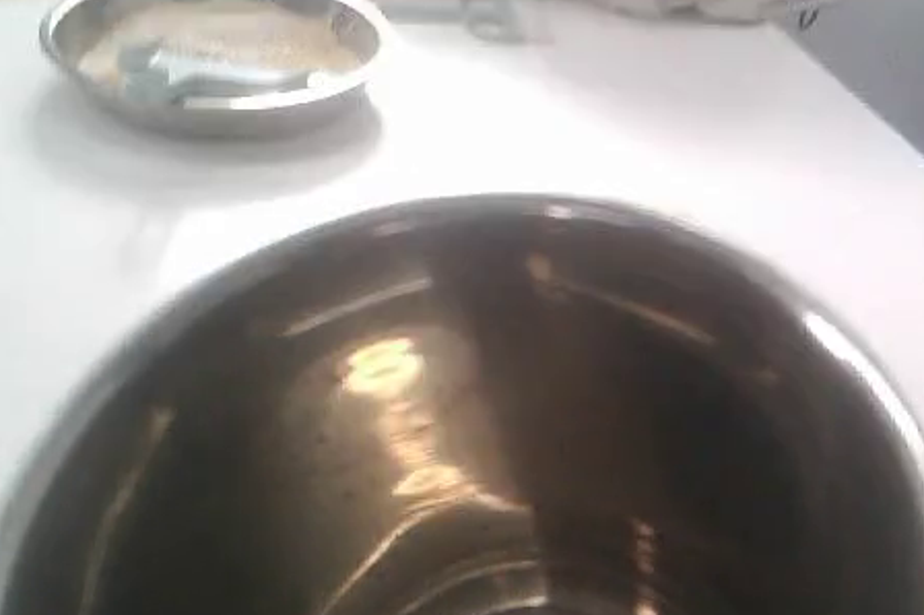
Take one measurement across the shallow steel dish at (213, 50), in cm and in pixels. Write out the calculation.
Real size: about 21.4 cm
Edge pixels: (44, 53), (380, 53)
Size in the image = 380 - 44 = 336 px
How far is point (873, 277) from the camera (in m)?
0.621
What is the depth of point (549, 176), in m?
0.681
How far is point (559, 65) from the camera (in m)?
0.811
